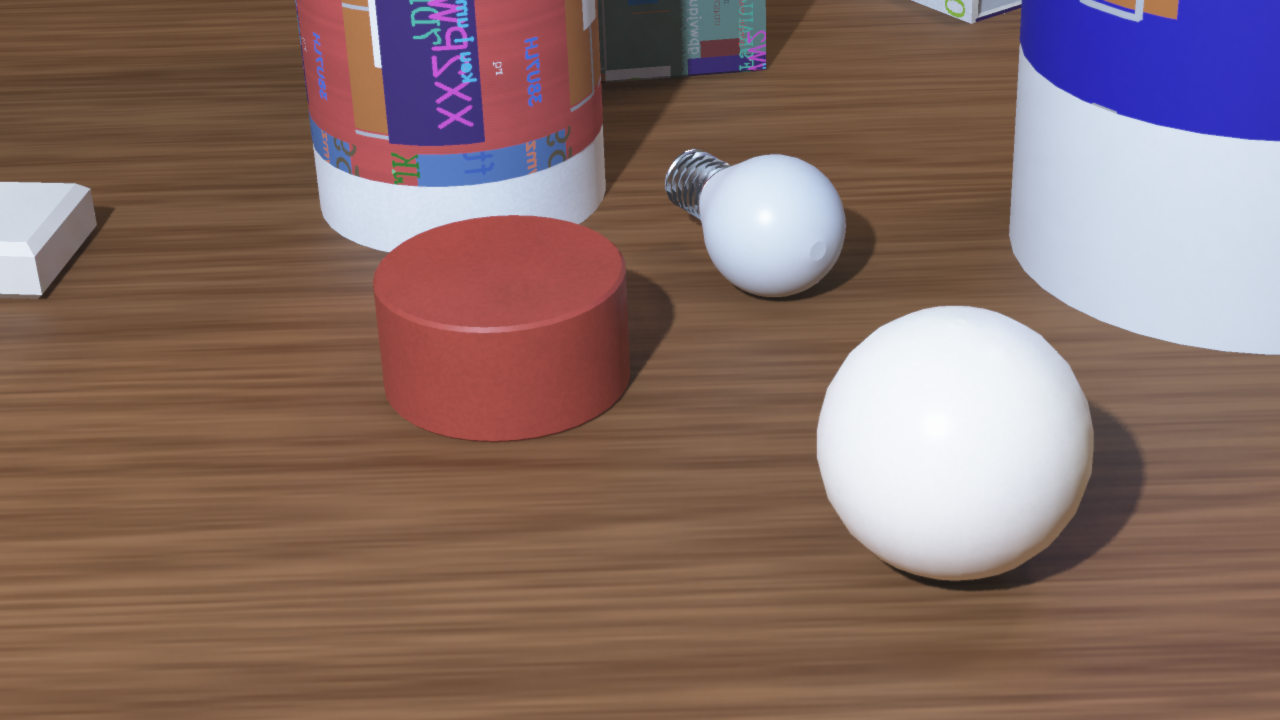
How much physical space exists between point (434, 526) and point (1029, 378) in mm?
96

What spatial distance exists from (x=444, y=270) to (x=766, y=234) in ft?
0.192

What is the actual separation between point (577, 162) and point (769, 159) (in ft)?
0.160

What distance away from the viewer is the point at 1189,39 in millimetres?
348

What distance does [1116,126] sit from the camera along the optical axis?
0.364 m

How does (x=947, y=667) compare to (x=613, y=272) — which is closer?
(x=947, y=667)

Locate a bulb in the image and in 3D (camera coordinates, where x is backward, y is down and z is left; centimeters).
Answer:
[762,218], at (-37.8, -2.5, -2.2)

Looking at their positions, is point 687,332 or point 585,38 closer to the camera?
point 687,332

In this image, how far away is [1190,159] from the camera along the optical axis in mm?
357

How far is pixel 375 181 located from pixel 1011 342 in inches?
6.08

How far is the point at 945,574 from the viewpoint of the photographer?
0.996 feet

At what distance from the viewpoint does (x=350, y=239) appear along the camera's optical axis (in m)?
0.421

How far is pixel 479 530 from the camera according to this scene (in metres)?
0.331

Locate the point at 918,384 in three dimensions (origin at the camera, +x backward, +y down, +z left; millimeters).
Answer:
(-294, 3, -38)

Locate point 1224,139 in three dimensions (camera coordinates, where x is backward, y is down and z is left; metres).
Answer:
(-0.353, -0.036, -0.097)

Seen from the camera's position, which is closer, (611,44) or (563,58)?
(563,58)

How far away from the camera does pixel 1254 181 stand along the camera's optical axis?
13.96 inches

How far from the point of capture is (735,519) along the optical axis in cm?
33.1
